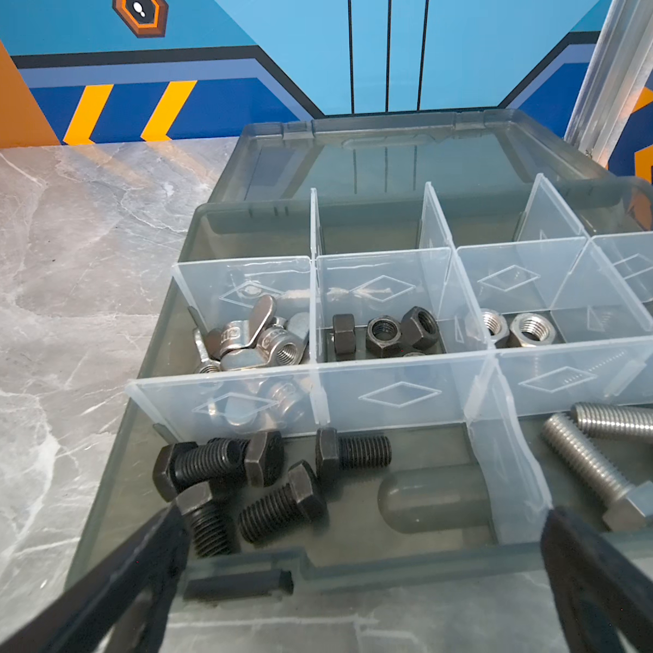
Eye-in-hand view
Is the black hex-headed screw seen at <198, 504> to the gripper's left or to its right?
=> Should be left.
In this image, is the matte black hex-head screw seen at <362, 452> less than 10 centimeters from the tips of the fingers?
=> Yes
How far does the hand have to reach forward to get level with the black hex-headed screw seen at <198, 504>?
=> The black hex-headed screw seen at <198, 504>: 3.8 centimeters.
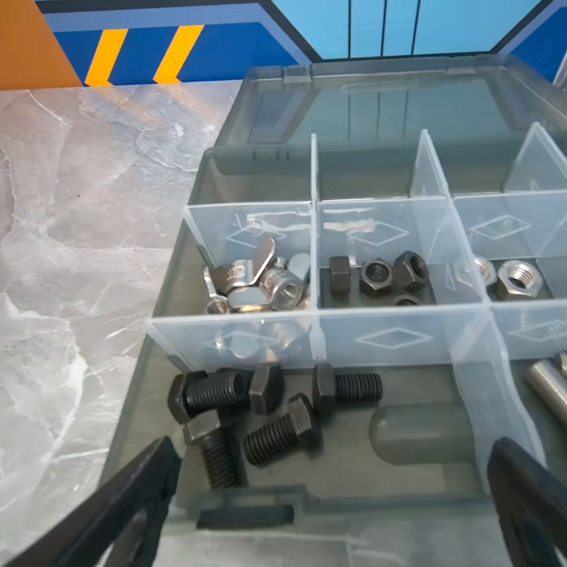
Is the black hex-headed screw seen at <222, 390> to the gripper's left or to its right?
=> Should be left.
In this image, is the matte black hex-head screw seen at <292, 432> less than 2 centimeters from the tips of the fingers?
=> No
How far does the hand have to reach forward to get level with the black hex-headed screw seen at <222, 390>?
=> The black hex-headed screw seen at <222, 390>: 4.7 centimeters.
